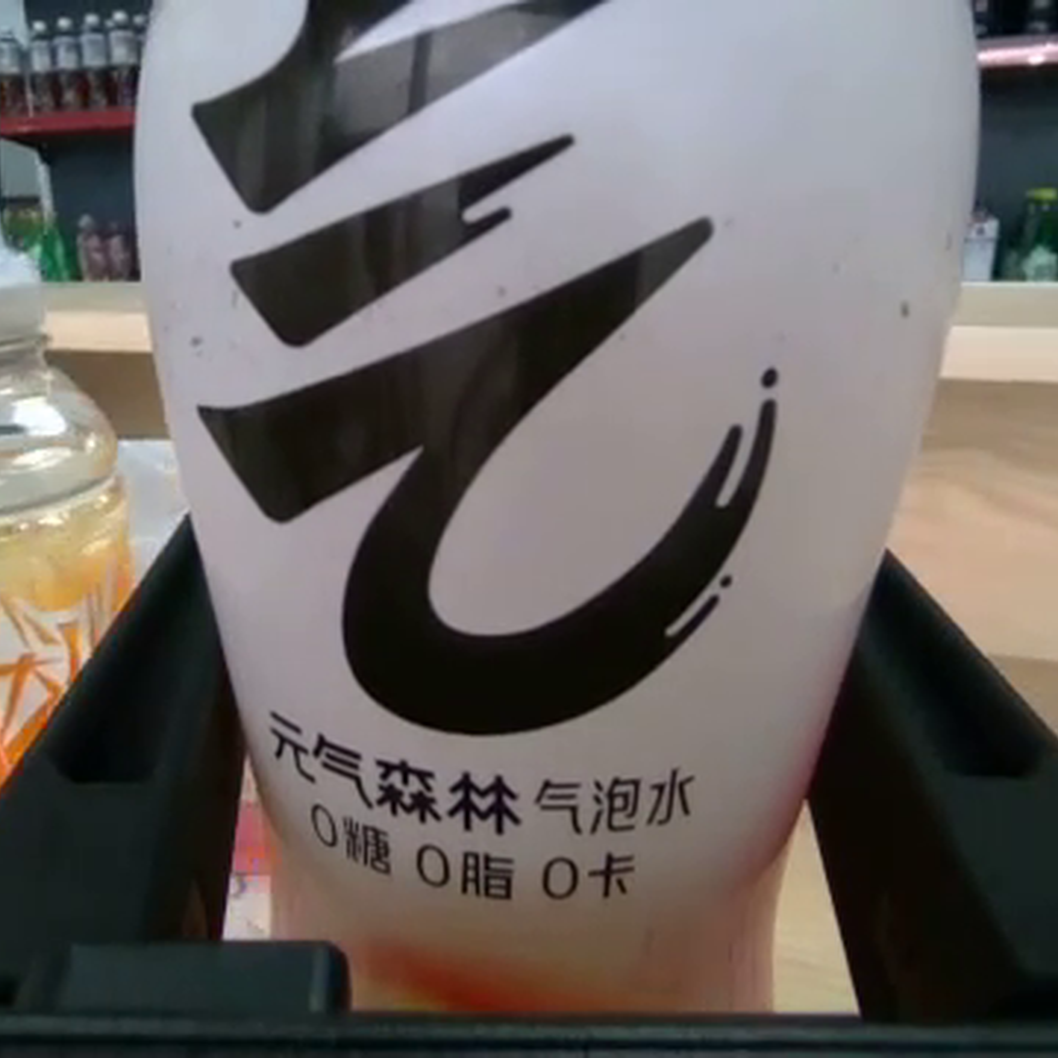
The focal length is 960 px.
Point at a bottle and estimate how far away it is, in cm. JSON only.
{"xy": [568, 442], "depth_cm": 6.3}
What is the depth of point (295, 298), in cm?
6.4
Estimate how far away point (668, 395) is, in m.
0.06
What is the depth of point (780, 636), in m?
0.07
